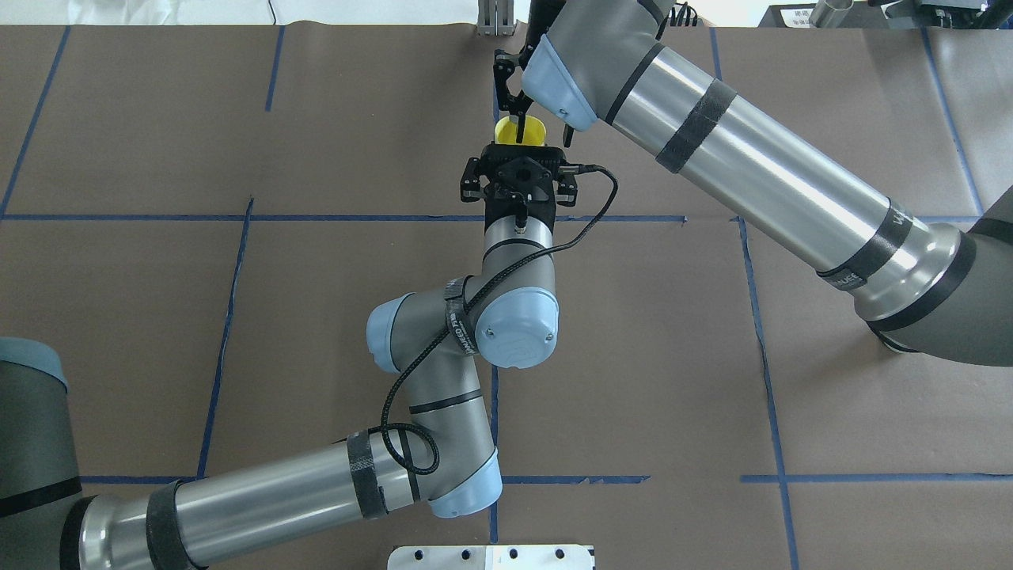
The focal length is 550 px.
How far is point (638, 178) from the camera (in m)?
0.928
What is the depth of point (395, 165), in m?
0.933
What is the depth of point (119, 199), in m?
0.902
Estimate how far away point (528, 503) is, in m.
0.744
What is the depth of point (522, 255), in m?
0.539
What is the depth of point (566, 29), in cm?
44.2
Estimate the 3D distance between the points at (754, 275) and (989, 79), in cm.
62.0
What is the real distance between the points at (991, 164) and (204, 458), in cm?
132.8
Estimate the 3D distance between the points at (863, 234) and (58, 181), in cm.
113.1
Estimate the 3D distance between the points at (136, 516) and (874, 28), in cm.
135.2
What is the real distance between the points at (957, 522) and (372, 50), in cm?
117.3
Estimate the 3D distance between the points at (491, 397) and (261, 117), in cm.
63.5
